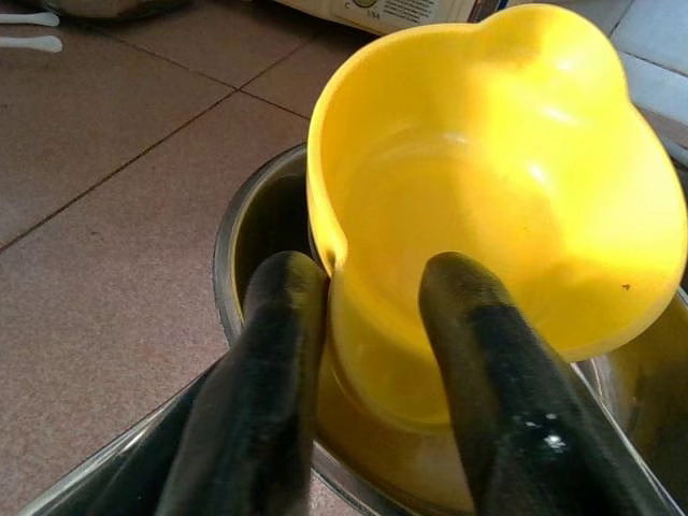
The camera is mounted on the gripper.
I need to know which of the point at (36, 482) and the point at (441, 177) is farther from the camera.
the point at (441, 177)
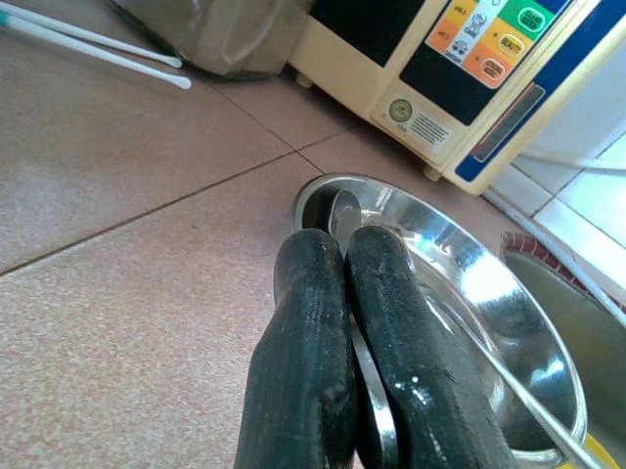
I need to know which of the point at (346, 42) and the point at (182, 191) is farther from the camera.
the point at (346, 42)
